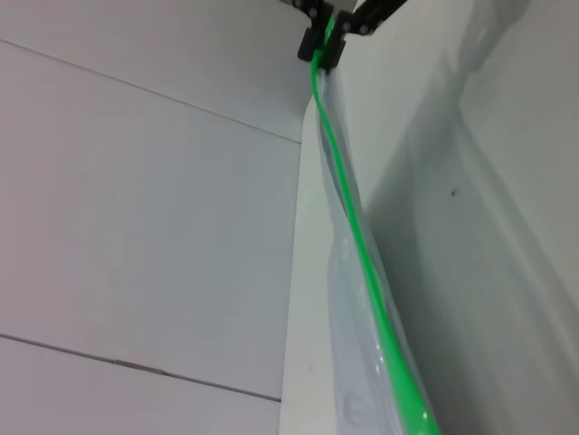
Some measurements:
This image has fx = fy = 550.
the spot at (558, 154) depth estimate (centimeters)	24.9
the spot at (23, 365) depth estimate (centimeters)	48.4
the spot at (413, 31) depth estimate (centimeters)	48.3
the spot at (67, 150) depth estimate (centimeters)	64.5
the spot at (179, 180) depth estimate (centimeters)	68.0
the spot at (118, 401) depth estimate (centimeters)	49.3
